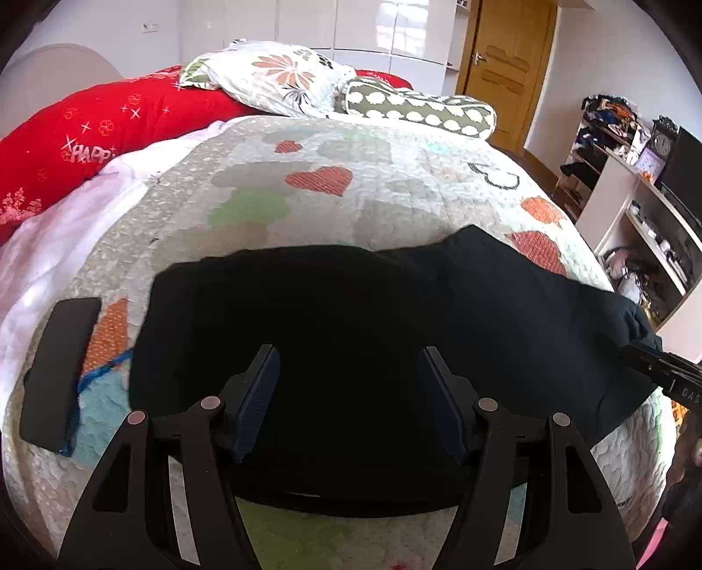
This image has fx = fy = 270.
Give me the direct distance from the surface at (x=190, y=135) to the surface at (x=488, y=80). Around 283.5 centimeters
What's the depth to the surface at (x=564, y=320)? Around 19.0 centimeters
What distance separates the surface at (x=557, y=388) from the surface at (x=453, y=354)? Around 9.7 centimeters
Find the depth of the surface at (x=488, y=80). Around 185.6 centimeters
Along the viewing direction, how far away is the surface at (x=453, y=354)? Around 15.9 centimeters
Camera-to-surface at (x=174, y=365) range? Around 12.3 centimeters
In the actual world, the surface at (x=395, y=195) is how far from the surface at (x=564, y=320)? Around 24.6 centimeters
